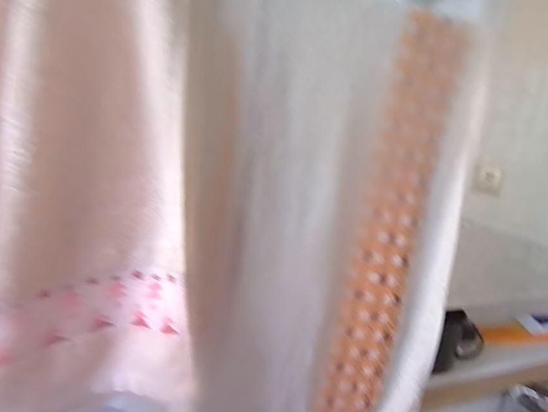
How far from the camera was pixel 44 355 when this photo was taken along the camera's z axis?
282mm

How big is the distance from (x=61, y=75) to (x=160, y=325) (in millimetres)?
176

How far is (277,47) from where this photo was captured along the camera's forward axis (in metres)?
0.286

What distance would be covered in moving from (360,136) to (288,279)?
139 mm

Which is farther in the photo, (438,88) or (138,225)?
(438,88)

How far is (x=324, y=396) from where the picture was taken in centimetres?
37.7

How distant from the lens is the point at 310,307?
13.44 inches

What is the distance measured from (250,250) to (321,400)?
0.183 metres

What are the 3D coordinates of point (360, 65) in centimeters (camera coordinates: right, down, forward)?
(7.2, -11.4, 31.0)

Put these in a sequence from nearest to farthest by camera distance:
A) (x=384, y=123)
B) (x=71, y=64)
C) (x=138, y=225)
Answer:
(x=71, y=64) < (x=138, y=225) < (x=384, y=123)

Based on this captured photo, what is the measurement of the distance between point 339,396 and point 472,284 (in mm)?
1010

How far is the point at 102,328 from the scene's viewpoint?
29.9 cm

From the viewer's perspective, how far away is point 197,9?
0.252 meters

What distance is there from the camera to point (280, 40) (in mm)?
286

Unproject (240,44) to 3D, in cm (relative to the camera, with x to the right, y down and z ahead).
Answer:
(-2.2, -11.2, 27.3)

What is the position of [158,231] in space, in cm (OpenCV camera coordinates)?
(-8.4, 1.9, 29.1)

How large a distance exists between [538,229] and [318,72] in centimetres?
108.4

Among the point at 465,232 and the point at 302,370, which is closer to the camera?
the point at 302,370

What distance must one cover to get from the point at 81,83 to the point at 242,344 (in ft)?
0.770

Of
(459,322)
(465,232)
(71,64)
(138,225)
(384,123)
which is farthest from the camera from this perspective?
(465,232)

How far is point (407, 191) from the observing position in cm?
34.2

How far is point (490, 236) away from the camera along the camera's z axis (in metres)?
1.184

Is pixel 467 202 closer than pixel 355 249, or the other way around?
pixel 355 249
